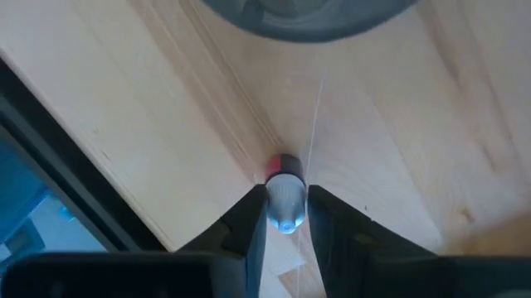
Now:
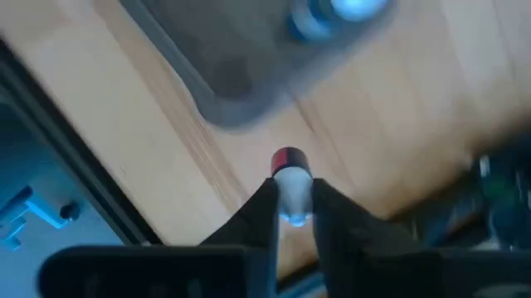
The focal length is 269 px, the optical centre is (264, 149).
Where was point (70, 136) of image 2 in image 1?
[20, 91]
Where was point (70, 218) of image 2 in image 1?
hidden
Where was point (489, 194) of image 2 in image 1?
out of view
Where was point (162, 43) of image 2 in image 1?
out of view
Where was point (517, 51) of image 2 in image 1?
out of view
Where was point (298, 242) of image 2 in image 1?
hidden
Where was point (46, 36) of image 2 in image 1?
out of view
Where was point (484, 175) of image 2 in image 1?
out of view
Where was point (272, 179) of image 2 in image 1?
on the gripper
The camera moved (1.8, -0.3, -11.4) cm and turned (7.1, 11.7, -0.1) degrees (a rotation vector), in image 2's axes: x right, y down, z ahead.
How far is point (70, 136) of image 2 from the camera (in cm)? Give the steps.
Match in image 1: (20, 91)
Lens distortion: small
With the camera's turn undone = (20, 91) rotated by (-7.1, -11.7, 0.1) degrees = (-97, 115)
Shift in x = -97 - 70 = -167 px
Pixels from centre = -97 - 264 = -361 px
Depth = (focal length * move right - pixels from centre * move ahead) / shift = (269 * 1.8 - (-361) * (-11.4)) / (-167) = (484.2 - 4115.4) / (-167) = -3631.2 / (-167) = 21.7 cm
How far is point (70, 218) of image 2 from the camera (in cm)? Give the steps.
Match in image 1: hidden, so can't triangulate
Estimated depth ≈ 97.0 cm
